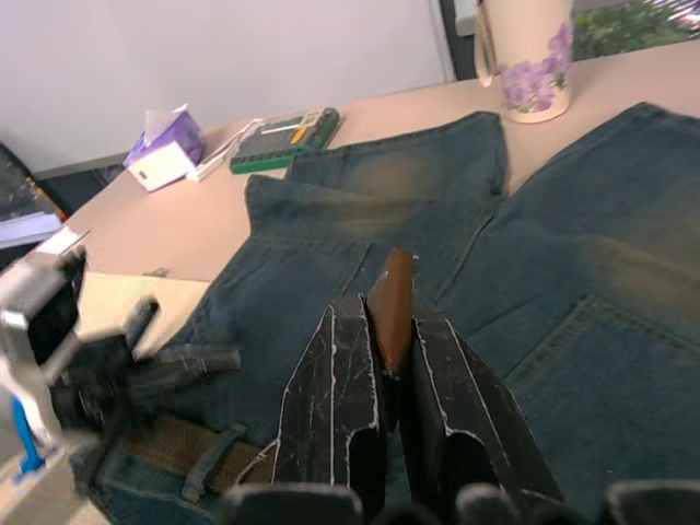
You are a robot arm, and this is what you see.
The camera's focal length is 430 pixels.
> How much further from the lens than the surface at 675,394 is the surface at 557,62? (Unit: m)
roughly 0.180 meters
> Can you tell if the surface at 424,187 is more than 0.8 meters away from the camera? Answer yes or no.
no
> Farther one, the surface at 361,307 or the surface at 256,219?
the surface at 256,219
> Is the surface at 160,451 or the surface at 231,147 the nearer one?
the surface at 160,451
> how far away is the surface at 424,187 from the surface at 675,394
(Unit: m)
roughly 0.250 meters
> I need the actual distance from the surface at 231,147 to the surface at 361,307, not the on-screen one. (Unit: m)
roughly 0.660 meters
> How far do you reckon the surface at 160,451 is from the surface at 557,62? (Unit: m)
roughly 0.456 meters
